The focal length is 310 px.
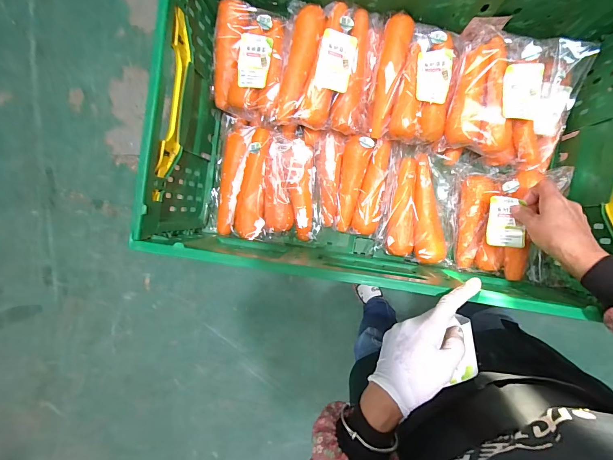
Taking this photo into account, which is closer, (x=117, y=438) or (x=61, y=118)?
(x=61, y=118)

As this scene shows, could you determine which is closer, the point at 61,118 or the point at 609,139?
the point at 609,139

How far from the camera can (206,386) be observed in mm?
1257

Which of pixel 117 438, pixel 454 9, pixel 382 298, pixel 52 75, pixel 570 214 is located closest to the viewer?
pixel 570 214

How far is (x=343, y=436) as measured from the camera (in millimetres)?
312

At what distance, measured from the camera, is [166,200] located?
17.68 inches

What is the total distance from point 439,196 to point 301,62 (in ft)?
1.033

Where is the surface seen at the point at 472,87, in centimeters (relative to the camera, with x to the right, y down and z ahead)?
(25.1, -21.5, 45.8)

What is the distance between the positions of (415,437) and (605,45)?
0.583 metres

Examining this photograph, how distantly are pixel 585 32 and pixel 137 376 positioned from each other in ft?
5.196

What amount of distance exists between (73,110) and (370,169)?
4.040 feet

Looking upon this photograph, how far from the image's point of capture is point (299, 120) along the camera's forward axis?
0.465 metres

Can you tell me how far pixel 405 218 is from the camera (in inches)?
20.06

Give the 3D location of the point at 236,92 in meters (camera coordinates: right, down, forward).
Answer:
(-0.113, -0.223, 0.505)

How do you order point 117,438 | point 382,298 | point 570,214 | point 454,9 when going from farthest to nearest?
1. point 117,438
2. point 382,298
3. point 454,9
4. point 570,214

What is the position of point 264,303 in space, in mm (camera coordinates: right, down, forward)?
(-159, 279, 1223)

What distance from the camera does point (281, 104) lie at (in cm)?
46.5

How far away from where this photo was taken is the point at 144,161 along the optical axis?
37.5cm

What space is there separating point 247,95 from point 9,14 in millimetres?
1329

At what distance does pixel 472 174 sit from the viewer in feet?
1.661

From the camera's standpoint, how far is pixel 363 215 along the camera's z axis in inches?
20.46

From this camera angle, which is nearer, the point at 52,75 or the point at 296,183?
the point at 296,183

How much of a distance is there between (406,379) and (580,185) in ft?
1.310
